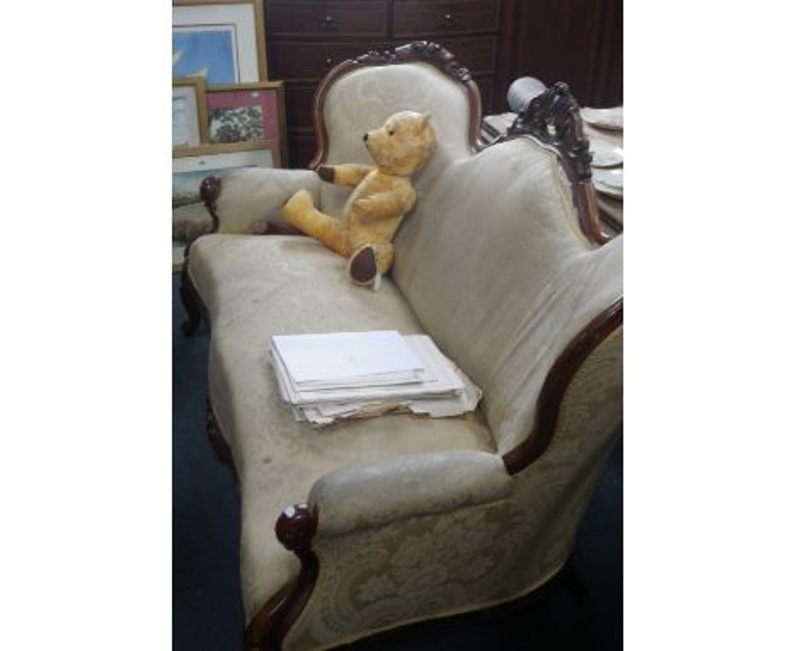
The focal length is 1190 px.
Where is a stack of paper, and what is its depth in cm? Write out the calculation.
Pixel: (368, 375)
Edge pixels: (275, 368), (477, 387)
Apparent size = sqrt((477 - 275)^2 + (387 - 368)^2) = 203 px
True size: about 40.1 cm
Depth = focal length * true size / apparent size = 1190 * 40.1 / 203 = 235.1 cm
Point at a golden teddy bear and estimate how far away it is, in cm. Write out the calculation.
Pixel: (370, 196)
Edge pixels: (338, 253), (419, 113)
Apparent size = sqrt((419 - 338)^2 + (253 - 113)^2) = 162 px
True size: about 39.1 cm
Depth = focal length * true size / apparent size = 1190 * 39.1 / 162 = 287.2 cm
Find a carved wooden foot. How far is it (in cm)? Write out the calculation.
Pixel: (189, 307)
Edge pixels: (186, 259), (191, 334)
Apparent size = sqrt((191 - 186)^2 + (334 - 259)^2) = 75 px
True size: about 21.2 cm
Depth = focal length * true size / apparent size = 1190 * 21.2 / 75 = 336.4 cm
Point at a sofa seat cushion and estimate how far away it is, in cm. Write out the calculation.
Pixel: (251, 389)
Edge pixels: (278, 236), (295, 573)
Apparent size = sqrt((295 - 278)^2 + (573 - 236)^2) = 337 px
True size: about 71.3 cm
Depth = focal length * true size / apparent size = 1190 * 71.3 / 337 = 251.8 cm
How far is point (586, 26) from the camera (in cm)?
439.8
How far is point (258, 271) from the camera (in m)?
2.90
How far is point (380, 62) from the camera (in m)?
3.17
